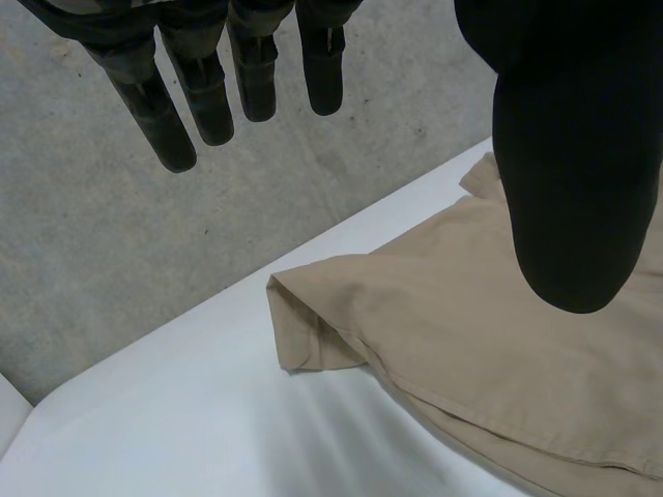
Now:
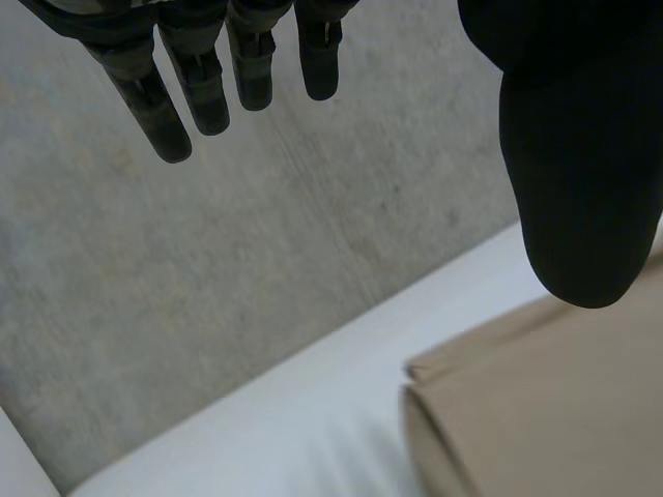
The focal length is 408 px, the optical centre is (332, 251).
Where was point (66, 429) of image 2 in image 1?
[28, 342]
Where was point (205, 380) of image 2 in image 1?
[170, 293]
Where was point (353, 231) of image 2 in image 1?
[321, 144]
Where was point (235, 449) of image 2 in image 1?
[208, 357]
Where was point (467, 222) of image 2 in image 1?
[434, 139]
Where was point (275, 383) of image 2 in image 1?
[242, 295]
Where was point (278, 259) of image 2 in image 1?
[242, 171]
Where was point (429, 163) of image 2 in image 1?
[401, 74]
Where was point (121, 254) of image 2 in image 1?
[70, 161]
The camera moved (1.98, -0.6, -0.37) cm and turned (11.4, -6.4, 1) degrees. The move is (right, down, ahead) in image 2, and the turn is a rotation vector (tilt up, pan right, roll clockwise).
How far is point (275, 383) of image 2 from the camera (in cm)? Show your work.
Same point in image 1: (242, 295)
Lens distortion: small
With the camera's turn undone = (242, 295) rotated by (-11.4, 6.4, -1) degrees = (288, 380)
Shift in x = 288 - 275 = 13 px
Pixels from centre = 288 - 332 = -44 px
Depth = (focal length · move right - pixels from centre · move ahead) / shift = (408 · 1.98 - (-44) · (-0.37)) / 13 = (807.84 - 16.28) / 13 = 791.56 / 13 = 60.9 cm
